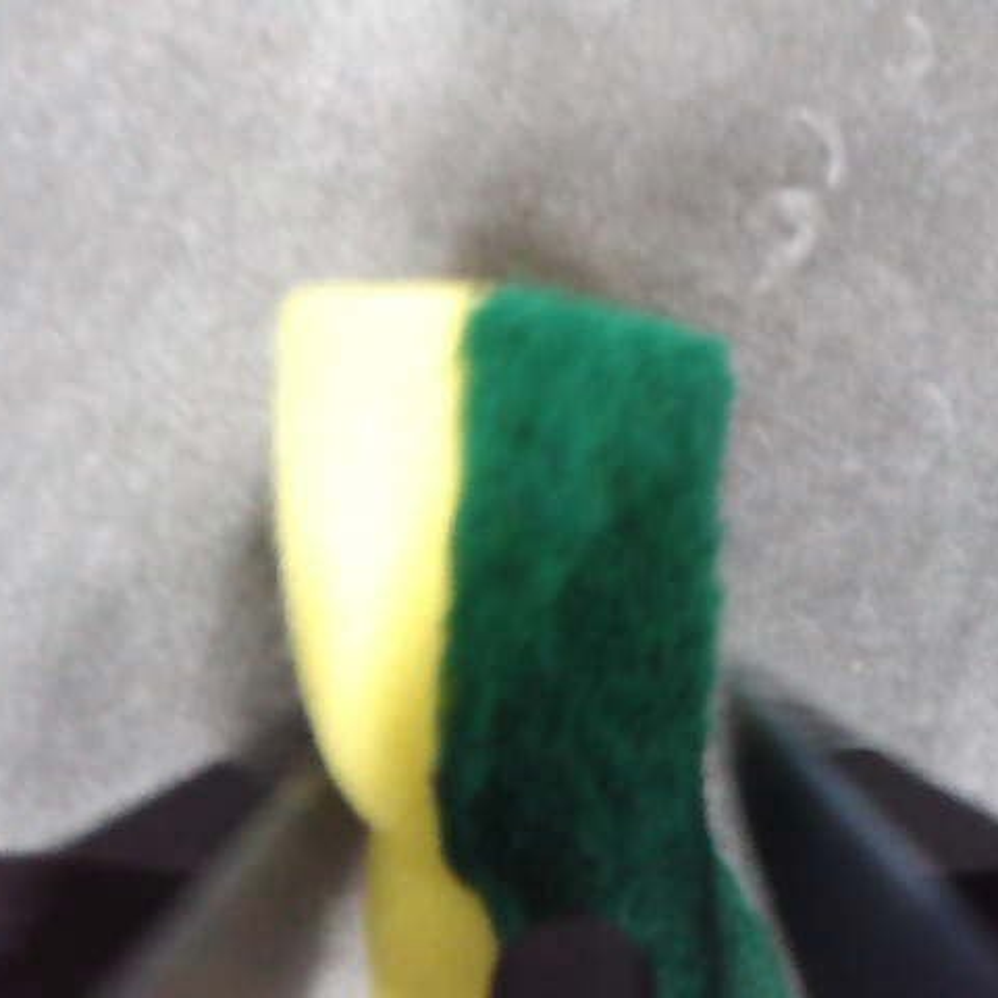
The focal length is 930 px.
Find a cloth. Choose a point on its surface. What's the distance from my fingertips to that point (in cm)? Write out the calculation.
Where the fingertips would meet: at (556, 677), depth ≈ 13.4 cm
Cloth: at (497, 622), depth ≈ 9.6 cm
Ahead = object depth - fingertip depth = 9.6 - 13.4 = -3.8 cm
Right of the fingertips ≈ -0.6 cm
Down from the fingertips ≈ -1.3 cm
Distance = √(ahead² + right² + down²) = √((-3.8)² + (-0.6)² + (-1.3)²) = 4.1 cm
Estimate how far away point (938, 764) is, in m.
0.146
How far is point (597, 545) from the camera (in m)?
0.100
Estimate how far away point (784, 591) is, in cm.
14.1
